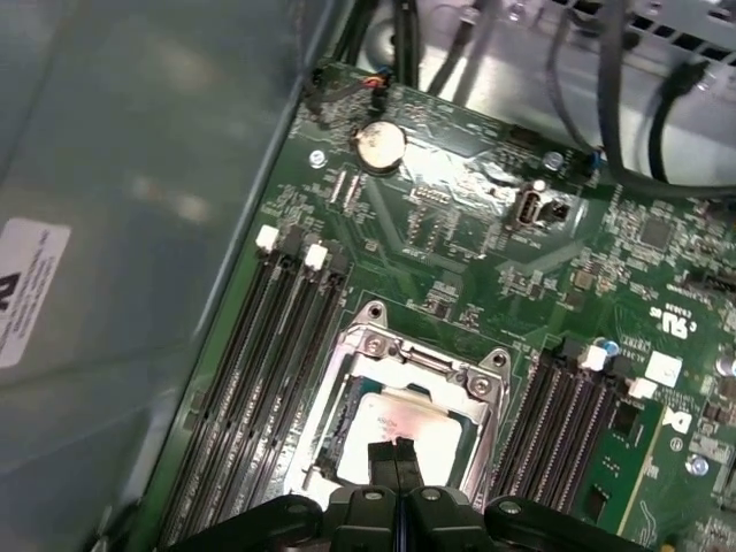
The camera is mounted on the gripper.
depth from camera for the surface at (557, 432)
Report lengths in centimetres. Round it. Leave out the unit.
19

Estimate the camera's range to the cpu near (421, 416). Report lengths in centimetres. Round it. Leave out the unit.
18

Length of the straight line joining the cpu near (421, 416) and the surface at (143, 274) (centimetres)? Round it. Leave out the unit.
12

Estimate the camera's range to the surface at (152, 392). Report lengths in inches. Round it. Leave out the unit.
7

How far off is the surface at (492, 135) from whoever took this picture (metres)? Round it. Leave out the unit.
0.20

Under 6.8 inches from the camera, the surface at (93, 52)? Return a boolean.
True

